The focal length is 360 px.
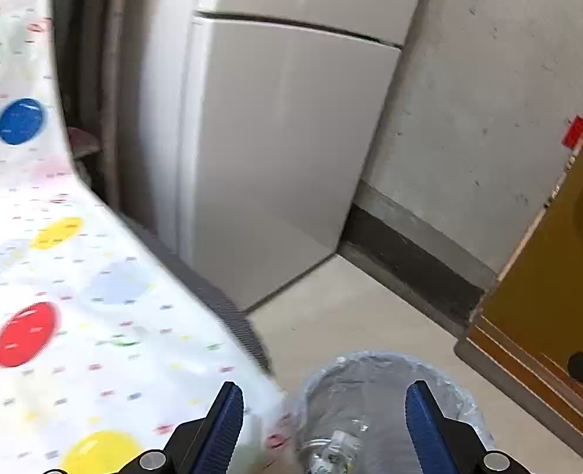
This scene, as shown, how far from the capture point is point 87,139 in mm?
581

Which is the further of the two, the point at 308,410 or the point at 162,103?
the point at 162,103

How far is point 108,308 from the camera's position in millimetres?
181

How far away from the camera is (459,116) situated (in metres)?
0.744

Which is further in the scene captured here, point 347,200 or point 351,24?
point 347,200

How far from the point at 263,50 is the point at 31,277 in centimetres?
38.8

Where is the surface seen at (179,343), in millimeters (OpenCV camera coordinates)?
(-57, 51, 169)

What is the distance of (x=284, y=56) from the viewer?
47.2 centimetres

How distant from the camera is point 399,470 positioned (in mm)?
344

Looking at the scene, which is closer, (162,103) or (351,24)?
(162,103)

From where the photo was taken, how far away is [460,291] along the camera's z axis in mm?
887

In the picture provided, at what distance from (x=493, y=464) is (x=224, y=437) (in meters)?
0.072

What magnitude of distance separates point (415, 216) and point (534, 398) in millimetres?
593

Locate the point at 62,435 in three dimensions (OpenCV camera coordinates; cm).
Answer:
(-10.7, 8.3, 12.0)

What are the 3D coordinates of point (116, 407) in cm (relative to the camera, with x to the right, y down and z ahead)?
(-8.3, 7.3, 13.7)

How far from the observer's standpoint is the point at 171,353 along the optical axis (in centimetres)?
16.3

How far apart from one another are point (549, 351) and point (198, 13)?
1002 mm

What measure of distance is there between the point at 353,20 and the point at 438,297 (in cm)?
74.4

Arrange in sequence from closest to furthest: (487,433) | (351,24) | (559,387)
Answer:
(487,433), (351,24), (559,387)

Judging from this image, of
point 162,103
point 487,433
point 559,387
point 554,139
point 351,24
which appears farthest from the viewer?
point 559,387

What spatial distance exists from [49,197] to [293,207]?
0.498m

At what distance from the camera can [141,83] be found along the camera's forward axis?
0.502 m

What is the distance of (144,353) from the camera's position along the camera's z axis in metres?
0.161
